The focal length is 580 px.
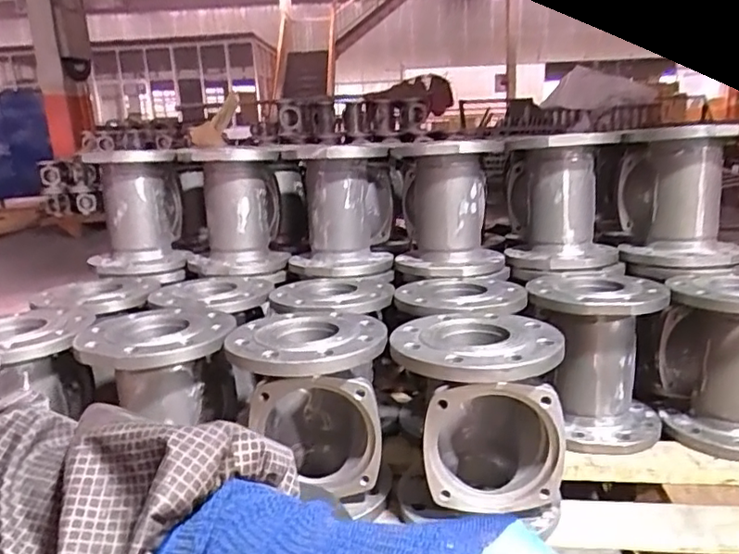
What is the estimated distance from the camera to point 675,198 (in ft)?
3.118

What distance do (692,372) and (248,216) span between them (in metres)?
0.755

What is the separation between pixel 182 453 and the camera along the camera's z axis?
187mm

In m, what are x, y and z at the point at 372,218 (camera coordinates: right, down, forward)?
(0.005, -0.105, 1.029)

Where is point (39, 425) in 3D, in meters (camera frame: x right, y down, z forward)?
(-0.136, 0.061, 0.238)

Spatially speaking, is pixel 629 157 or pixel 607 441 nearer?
pixel 607 441

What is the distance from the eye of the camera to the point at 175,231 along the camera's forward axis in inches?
44.87

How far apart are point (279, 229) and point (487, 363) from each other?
68.3 cm

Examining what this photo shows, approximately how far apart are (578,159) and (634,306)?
10.52 inches

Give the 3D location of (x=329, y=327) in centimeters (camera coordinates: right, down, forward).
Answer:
(-5.1, 6.4, 73.0)

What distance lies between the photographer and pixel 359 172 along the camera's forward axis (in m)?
0.960

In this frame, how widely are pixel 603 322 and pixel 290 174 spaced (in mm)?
661

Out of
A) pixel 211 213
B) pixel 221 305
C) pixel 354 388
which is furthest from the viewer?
pixel 211 213

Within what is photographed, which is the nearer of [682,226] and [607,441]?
[607,441]

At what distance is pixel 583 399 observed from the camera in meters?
0.836

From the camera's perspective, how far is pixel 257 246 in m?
1.056

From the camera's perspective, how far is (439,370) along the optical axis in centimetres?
58.6

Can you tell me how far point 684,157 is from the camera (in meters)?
0.869

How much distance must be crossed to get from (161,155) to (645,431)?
0.889 meters

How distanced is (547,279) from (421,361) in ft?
1.278

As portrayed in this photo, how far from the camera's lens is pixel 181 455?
18.6 cm

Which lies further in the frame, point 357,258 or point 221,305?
point 357,258

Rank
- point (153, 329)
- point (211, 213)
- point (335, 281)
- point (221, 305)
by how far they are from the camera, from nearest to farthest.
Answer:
point (153, 329) < point (221, 305) < point (335, 281) < point (211, 213)
